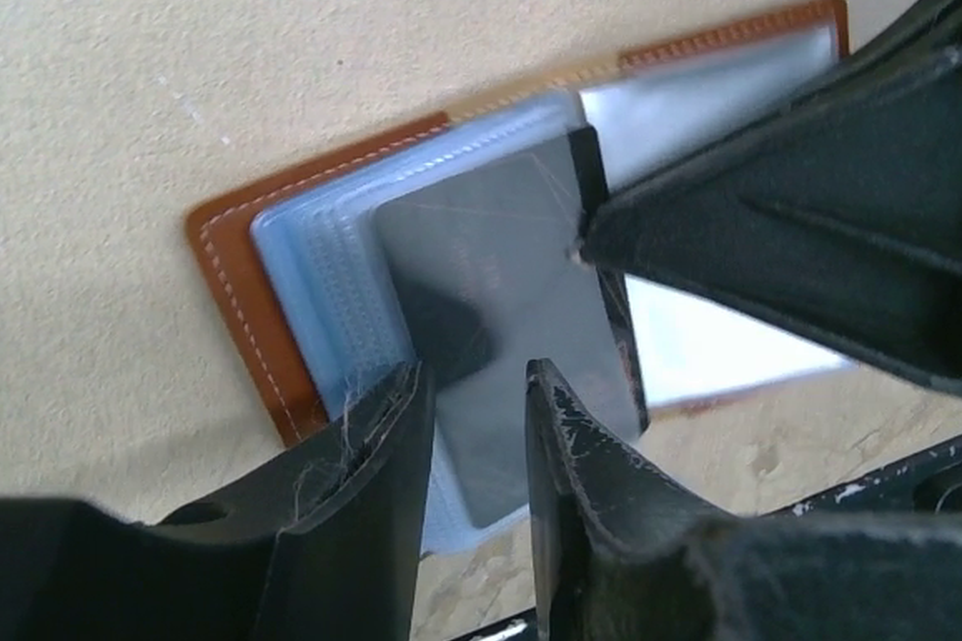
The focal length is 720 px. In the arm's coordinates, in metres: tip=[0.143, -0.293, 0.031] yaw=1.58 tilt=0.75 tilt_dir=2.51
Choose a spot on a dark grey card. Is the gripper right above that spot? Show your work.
Dark grey card: at (506, 298)
Going straight down, the gripper lands at: (449, 354)
Offset right in the image ~ 0.014 m
Offset up in the image ~ 0.011 m
Image right, in the arm's axes = (cos(yaw), sin(yaw)) = (cos(1.58), sin(1.58)) = (-0.009, 1.000)
Image up, in the arm's axes = (-sin(yaw), cos(yaw)) = (-1.000, -0.009)
Move = offset right * image right + offset up * image up = 0.014 * (-0.009, 1.000) + 0.011 * (-1.000, -0.009) = (-0.011, 0.014) m
New position = tip + move = (0.143, -0.293) + (-0.011, 0.014) = (0.132, -0.279) m
Length of the move = sqrt((-0.011)**2 + 0.014**2) = 0.018 m
Lined up (within 0.02 m)? 0.018 < 0.02, so yes
